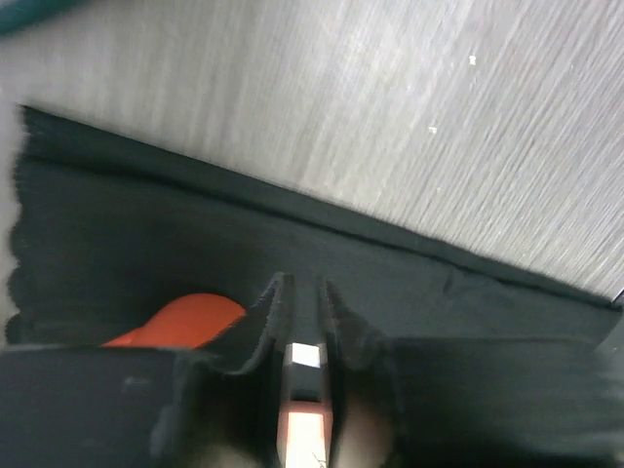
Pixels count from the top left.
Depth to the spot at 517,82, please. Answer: 0.180 m
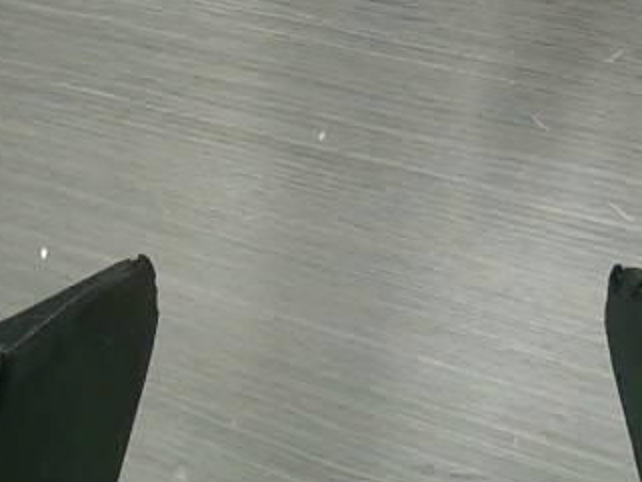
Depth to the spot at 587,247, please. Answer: 0.315 m
